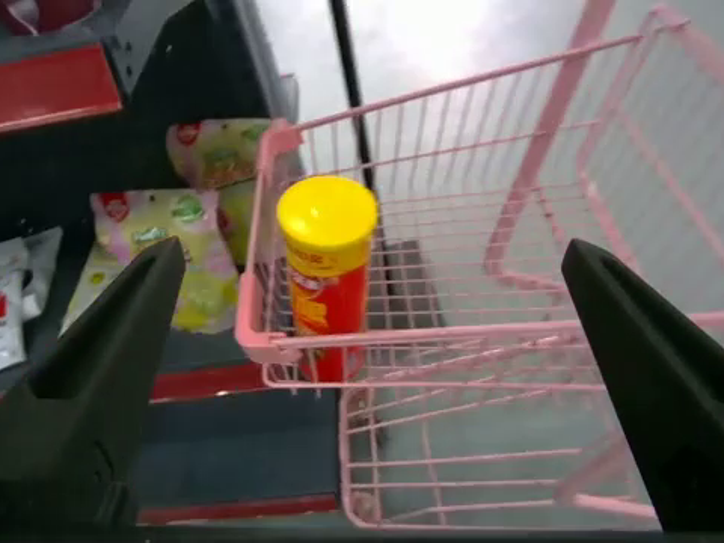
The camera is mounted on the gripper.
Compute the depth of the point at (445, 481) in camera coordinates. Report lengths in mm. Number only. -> 996
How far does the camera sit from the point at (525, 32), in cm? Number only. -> 205.2
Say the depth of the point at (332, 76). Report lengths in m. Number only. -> 1.931
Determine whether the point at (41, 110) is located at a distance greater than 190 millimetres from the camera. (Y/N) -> Y
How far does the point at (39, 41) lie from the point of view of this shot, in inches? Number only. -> 12.5
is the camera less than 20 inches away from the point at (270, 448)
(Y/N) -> N
